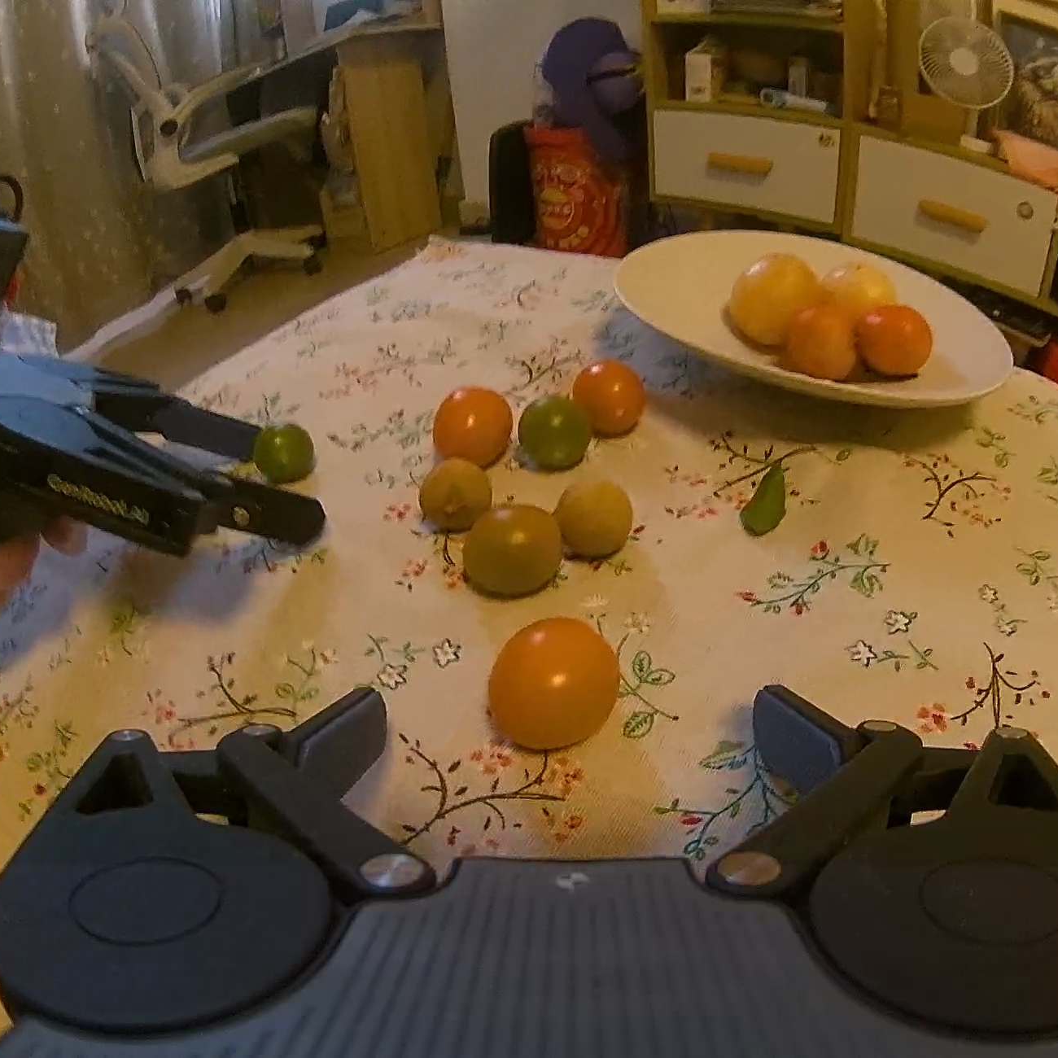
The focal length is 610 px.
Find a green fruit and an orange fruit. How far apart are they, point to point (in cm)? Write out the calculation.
Green fruit: at (554, 431), depth ≈ 23.2 cm
Orange fruit: at (473, 420), depth ≈ 23.3 cm
Offset in the image plane ≈ 3.3 cm
Depth offset = 23.3 − 23.2 = 0.1 cm
Distance = √(offset in the image plane² + depth offset²) = √(3.3² + 0.1²) = 3.3 cm
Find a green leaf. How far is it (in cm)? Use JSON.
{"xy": [640, 725], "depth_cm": 16.0}
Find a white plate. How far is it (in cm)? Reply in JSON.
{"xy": [676, 284], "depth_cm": 30.9}
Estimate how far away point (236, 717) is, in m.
0.165
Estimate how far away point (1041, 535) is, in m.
0.191
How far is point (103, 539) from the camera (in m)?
0.229
